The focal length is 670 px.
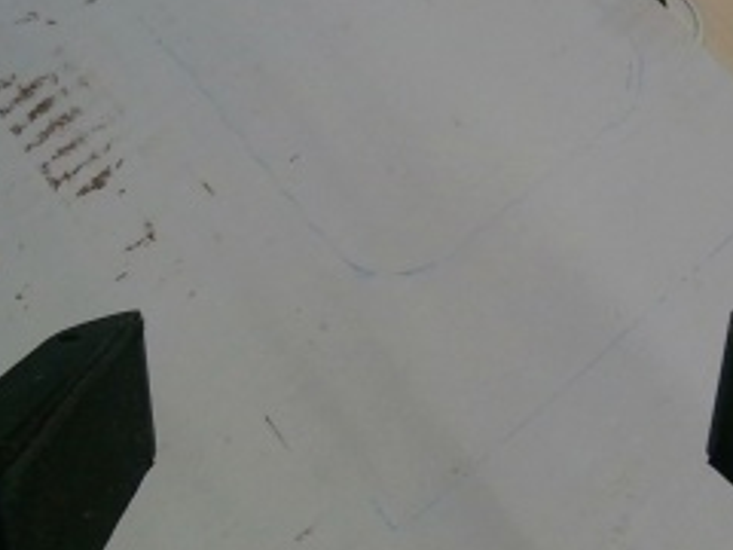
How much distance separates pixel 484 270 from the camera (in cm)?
28.0

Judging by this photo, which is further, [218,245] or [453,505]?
[218,245]

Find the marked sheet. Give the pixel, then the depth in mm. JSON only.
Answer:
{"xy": [364, 245], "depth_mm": 282}

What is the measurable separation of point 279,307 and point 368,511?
0.088 meters

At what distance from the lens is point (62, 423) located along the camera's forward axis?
0.070 m

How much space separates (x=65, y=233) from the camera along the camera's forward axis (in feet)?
0.913

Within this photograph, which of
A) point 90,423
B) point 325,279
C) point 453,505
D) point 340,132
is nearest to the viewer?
point 90,423

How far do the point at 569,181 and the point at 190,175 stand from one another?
0.165 metres

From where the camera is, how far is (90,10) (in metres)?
0.312

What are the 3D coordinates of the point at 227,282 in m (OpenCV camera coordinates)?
(-0.057, 0.003, 0.274)

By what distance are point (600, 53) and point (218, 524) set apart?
0.267 m

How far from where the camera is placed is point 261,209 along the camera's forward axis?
0.935ft

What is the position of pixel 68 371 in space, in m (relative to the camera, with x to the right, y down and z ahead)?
(-0.035, 0.011, 0.077)

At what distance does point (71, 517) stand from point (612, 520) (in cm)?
23.1

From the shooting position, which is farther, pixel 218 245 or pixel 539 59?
pixel 539 59

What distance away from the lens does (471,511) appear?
0.251 m

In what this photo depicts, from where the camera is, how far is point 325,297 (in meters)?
0.274

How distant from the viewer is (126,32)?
30.9 centimetres
